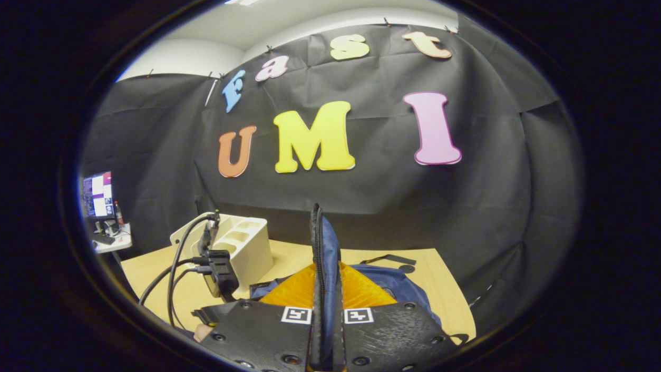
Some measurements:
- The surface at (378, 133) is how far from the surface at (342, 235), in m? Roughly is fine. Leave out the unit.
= 0.45
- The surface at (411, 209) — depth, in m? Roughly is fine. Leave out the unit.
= 0.55
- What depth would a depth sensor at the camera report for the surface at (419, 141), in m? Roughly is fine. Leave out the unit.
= 0.51
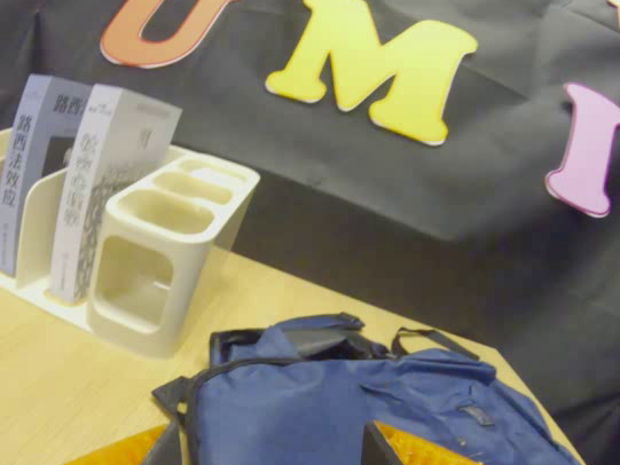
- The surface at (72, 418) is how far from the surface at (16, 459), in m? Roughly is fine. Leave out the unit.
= 0.07
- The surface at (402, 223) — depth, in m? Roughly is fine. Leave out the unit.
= 0.69
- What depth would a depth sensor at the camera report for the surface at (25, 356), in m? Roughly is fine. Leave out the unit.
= 0.24
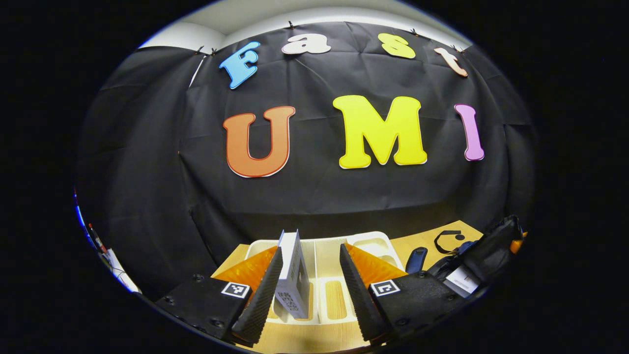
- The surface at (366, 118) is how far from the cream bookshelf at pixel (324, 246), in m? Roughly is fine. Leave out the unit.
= 0.48
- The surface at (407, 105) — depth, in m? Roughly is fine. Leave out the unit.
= 0.46
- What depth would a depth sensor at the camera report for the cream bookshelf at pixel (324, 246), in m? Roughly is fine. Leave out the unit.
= 0.35
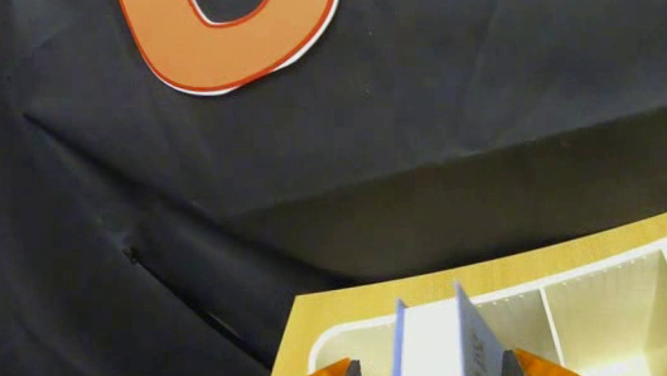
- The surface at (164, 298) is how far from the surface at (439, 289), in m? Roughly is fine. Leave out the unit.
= 0.48
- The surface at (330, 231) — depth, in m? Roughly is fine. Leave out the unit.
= 0.50
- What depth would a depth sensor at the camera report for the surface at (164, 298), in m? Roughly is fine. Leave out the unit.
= 0.65
